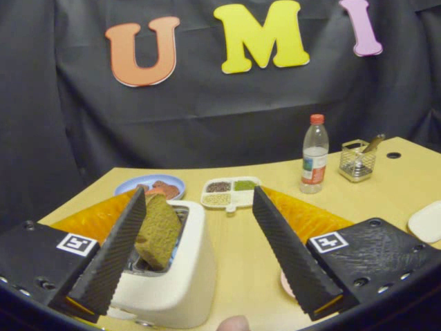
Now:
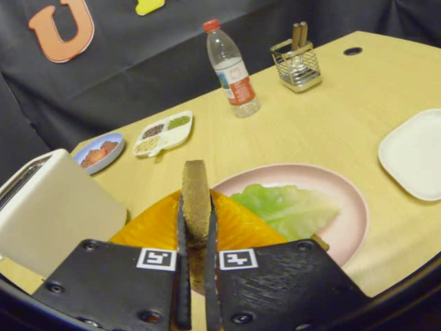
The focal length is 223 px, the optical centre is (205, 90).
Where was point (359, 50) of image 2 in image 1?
[399, 154]
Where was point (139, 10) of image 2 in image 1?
[225, 67]
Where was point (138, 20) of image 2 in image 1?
[220, 76]
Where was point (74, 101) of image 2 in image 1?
[123, 128]
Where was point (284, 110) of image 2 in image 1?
[341, 193]
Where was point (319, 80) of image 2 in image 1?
[370, 175]
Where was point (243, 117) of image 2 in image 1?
[307, 193]
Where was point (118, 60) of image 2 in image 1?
[188, 106]
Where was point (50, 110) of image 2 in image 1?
[91, 126]
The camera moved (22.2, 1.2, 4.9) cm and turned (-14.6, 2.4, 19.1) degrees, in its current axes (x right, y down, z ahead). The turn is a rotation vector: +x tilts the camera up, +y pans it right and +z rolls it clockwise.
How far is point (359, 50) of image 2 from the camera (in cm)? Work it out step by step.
Match in image 1: (399, 154)
Lens distortion: too large to triangulate
Estimated depth: about 52.1 cm
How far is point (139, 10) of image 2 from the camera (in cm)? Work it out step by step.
Match in image 1: (225, 67)
Lens distortion: too large to triangulate
Estimated depth: about 76.1 cm
